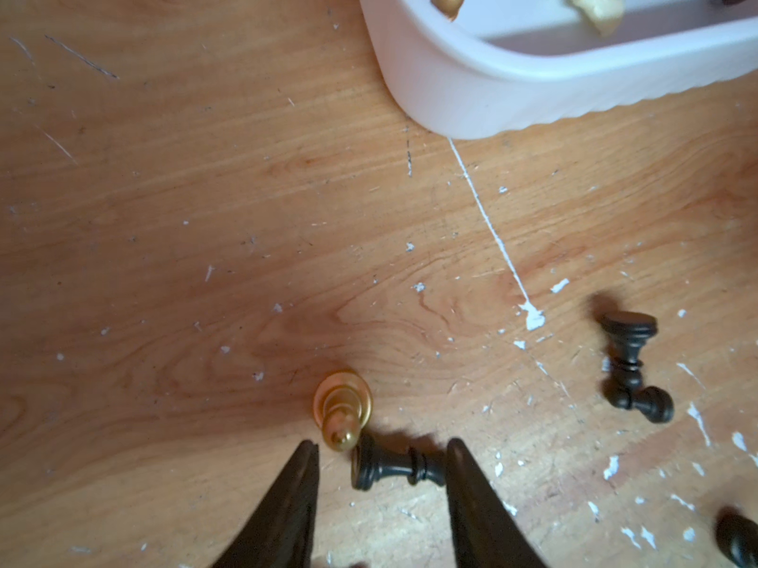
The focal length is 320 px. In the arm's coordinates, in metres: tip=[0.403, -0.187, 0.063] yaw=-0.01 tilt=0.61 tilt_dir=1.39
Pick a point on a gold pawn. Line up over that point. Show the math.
Gold pawn: at (341, 407)
Spot straight below the gripper: (369, 416)
Error right in the picture ~ -0.012 m
Error up in the picture ~ 0.007 m
Picture right, in the arm's axes = (cos(yaw), sin(yaw)) = (cos(-0.01), sin(-0.01)) = (1.000, -0.010)
Picture up, in the arm's axes = (-sin(yaw), cos(yaw)) = (0.010, 1.000)
Move = error right * picture right + error up * picture up = -0.012 * (1.000, -0.010) + 0.007 * (0.010, 1.000) = (-0.012, 0.007) m
Target = tip + move = (0.403, -0.187) + (-0.012, 0.007) = (0.391, -0.180) m
Length of the move = sqrt((-0.012)**2 + 0.007**2) = 0.014 m
Lined up to begin with (within 0.02 m)? 0.014 < 0.02, so yes
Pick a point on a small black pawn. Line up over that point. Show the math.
Small black pawn: at (376, 462)
Spot straight below the gripper: (369, 416)
Error right in the picture ~ 0.002 m
Error up in the picture ~ -0.016 m
Picture right, in the arm's axes = (cos(yaw), sin(yaw)) = (cos(-0.01), sin(-0.01)) = (1.000, -0.010)
Picture up, in the arm's axes = (-sin(yaw), cos(yaw)) = (0.010, 1.000)
Move = error right * picture right + error up * picture up = 0.002 * (1.000, -0.010) + (-0.016) * (0.010, 1.000) = (0.002, -0.016) m
Target = tip + move = (0.403, -0.187) + (0.002, -0.016) = (0.405, -0.203) m
Length of the move = sqrt(0.002**2 + (-0.016)**2) = 0.016 m
Lined up to begin with (within 0.02 m)? 0.016 < 0.02, so yes
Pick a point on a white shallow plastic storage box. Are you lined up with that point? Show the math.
White shallow plastic storage box: at (509, 67)
Spot straight below the gripper: (369, 416)
Error right in the picture ~ 0.035 m
Error up in the picture ~ 0.104 m
Picture right, in the arm's axes = (cos(yaw), sin(yaw)) = (cos(-0.01), sin(-0.01)) = (1.000, -0.010)
Picture up, in the arm's axes = (-sin(yaw), cos(yaw)) = (0.010, 1.000)
Move = error right * picture right + error up * picture up = 0.035 * (1.000, -0.010) + 0.104 * (0.010, 1.000) = (0.036, 0.104) m
Target = tip + move = (0.403, -0.187) + (0.036, 0.104) = (0.439, -0.083) m
Length of the move = sqrt(0.036**2 + 0.104**2) = 0.110 m
Lined up (within 0.02 m)? 0.110 >= 0.02, so no
